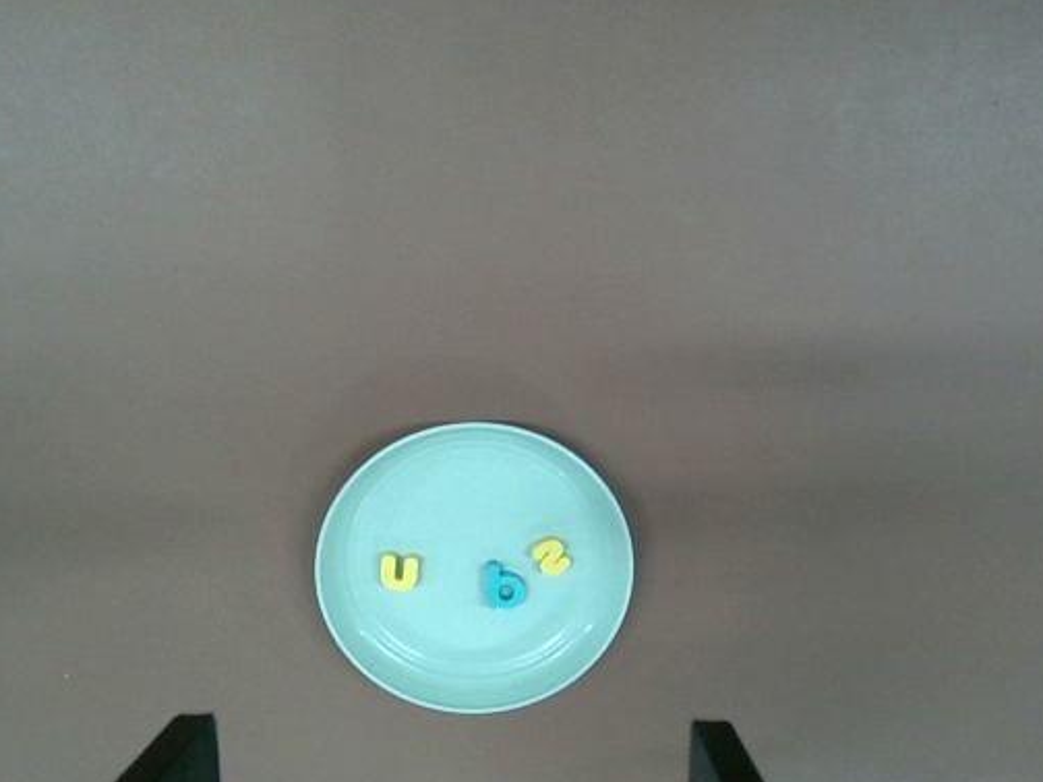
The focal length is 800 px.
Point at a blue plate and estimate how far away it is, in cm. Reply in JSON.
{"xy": [474, 551], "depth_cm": 51.6}
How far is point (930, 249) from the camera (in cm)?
47.7
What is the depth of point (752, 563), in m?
0.530
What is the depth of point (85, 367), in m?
0.476
